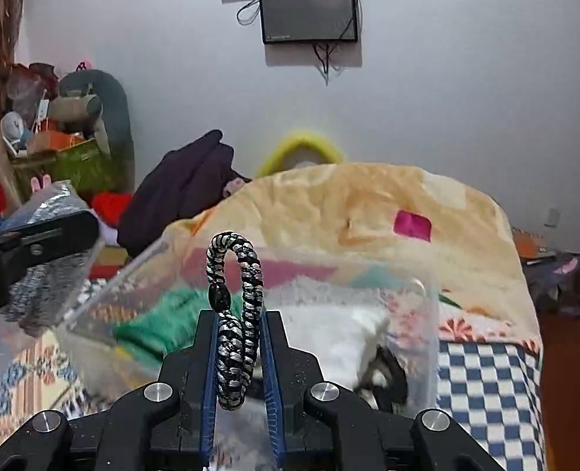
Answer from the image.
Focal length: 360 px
Need depth of the patterned bedspread seen at (485, 373) from the camera.
0.266 meters
If I drew a straight line from the bag seen at (41, 281) to pixel (240, 86), how long would it be?
1.580 meters
The bag seen at (41, 281) and pixel (142, 338): how much farther off is the second one?
0.093 meters
What is the depth value of pixel (76, 289)?
0.151 meters
Determine whether pixel (270, 330) is located at a distance greater than 0.14 meters from the camera. Return a boolean.
false
Is pixel (186, 37) less than 2 meters from the camera? Return a boolean.
true
How much farther off is pixel (240, 86) than pixel (397, 305)?
1.230 meters
Can you tell how far pixel (243, 1) is from the camera?
1.353 meters
